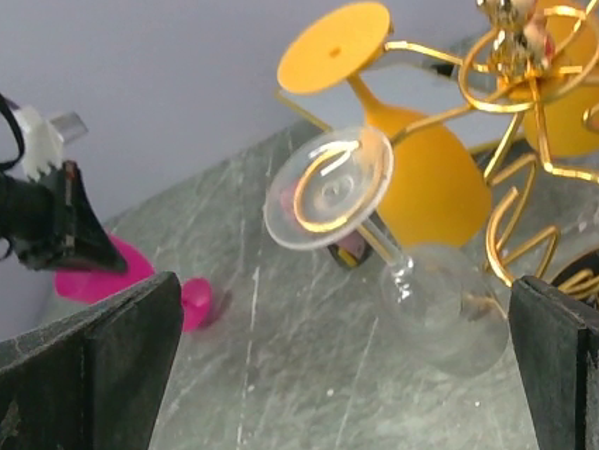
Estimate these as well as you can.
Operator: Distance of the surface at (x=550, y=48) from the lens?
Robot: 23.8cm
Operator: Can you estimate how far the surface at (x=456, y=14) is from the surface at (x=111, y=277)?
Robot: 56.0cm
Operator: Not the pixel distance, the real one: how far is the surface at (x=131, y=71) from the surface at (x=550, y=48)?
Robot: 73.4cm
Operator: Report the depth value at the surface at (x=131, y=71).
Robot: 85.8cm
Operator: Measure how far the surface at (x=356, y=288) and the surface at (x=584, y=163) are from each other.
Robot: 27.8cm
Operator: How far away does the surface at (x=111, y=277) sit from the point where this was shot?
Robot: 63.2cm
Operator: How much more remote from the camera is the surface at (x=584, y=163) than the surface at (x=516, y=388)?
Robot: 8.2cm
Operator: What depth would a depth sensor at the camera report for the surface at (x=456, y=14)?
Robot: 74.7cm
